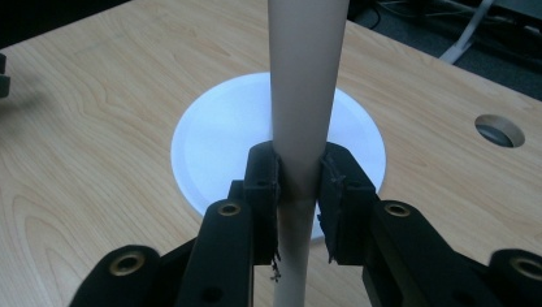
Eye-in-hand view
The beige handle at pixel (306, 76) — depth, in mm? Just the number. 71
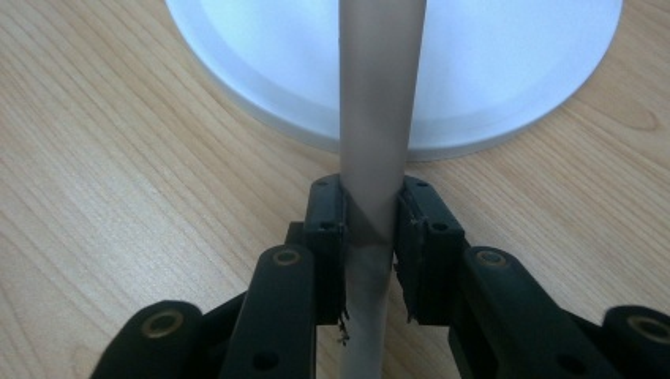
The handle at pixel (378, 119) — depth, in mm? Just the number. 75
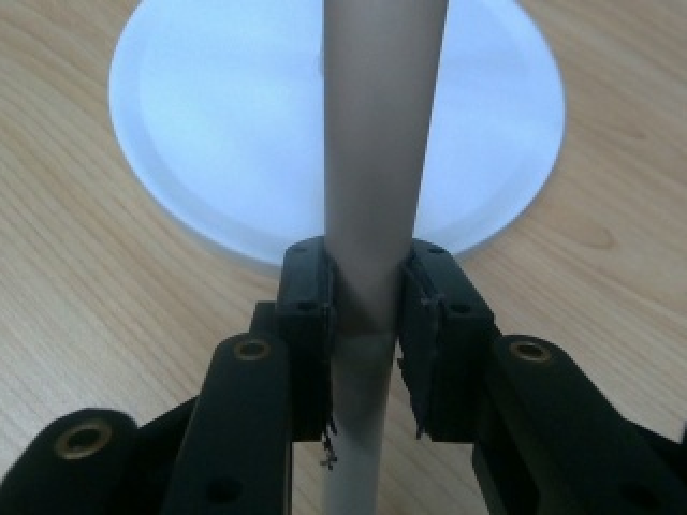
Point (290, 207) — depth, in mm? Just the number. 187
